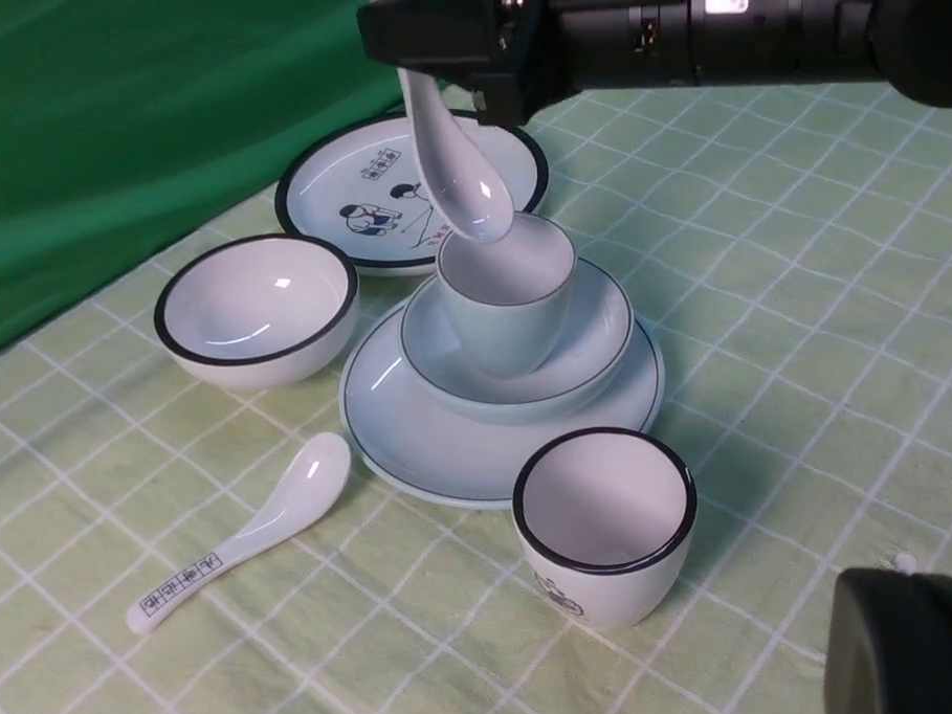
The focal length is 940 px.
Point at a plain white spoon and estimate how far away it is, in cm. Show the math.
Pixel: (468, 192)
Endpoints: (403, 97), (500, 239)
Apparent size = √((500 - 403)² + (239 - 97)²) = 172 px
Real size ≈ 8.4 cm
Distance = focal length · real size / apparent size = 940 · 8.4 / 172 = 45.9 cm
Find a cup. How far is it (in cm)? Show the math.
Pixel: (603, 490)
Endpoints: (560, 608), (640, 432)
Apparent size = √((640 - 560)² + (608 - 432)²) = 193 px
Real size ≈ 8.4 cm
Distance = focal length · real size / apparent size = 940 · 8.4 / 193 = 40.9 cm
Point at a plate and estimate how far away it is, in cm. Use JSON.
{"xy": [352, 200], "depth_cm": 67.6}
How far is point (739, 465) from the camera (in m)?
0.499
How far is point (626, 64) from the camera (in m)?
0.368
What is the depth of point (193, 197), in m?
0.664
